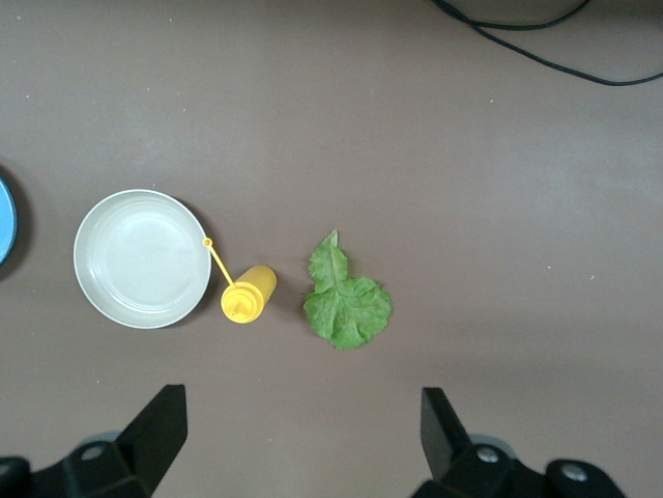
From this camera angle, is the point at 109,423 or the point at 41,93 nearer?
the point at 41,93

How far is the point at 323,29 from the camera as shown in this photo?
21.48 inches

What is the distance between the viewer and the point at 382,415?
1.941 ft

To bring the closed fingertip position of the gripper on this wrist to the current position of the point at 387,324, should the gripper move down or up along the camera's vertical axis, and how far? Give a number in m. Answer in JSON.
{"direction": "down", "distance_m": 0.046}

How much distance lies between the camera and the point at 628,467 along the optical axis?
23.15 inches

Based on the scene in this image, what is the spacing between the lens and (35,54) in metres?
0.560

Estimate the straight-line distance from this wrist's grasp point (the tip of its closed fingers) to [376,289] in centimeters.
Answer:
40.9

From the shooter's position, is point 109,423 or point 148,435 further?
point 109,423

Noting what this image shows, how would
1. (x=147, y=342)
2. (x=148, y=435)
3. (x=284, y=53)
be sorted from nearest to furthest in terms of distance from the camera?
(x=148, y=435) → (x=284, y=53) → (x=147, y=342)

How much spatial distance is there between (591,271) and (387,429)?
371 mm

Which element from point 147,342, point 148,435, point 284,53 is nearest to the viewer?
point 148,435

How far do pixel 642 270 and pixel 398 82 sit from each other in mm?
435

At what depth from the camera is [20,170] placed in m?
0.575

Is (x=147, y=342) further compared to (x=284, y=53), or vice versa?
(x=147, y=342)

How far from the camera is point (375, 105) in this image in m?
0.553

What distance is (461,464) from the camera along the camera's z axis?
10.2cm

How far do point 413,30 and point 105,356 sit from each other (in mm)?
646

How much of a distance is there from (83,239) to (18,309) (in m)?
0.161

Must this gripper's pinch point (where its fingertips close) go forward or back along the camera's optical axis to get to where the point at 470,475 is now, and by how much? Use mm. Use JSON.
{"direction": "back", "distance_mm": 68}

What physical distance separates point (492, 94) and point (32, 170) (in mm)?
662

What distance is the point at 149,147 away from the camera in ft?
1.859

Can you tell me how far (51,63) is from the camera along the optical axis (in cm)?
56.0

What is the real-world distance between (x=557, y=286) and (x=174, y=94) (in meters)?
0.606

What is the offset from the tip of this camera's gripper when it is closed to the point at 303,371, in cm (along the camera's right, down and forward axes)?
(-3.5, 11.9, 42.6)

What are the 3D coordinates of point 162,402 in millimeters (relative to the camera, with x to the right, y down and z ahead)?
(-57, 50, 133)

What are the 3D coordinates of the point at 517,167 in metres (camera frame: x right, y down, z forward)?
(0.255, -0.115, 0.555)

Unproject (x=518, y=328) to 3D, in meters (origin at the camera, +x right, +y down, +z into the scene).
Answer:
(0.265, 0.112, 0.574)
